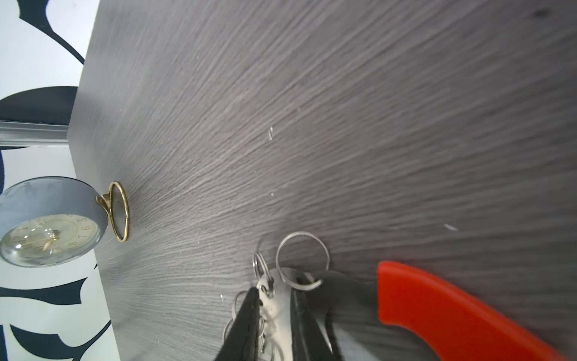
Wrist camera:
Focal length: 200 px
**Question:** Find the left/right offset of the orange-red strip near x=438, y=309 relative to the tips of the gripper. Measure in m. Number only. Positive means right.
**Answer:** 0.051

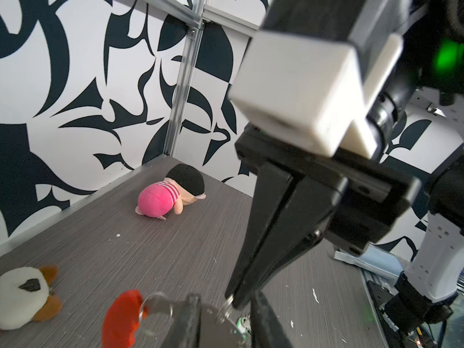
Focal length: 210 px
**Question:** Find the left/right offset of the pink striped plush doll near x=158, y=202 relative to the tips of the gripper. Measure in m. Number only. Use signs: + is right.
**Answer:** -0.144

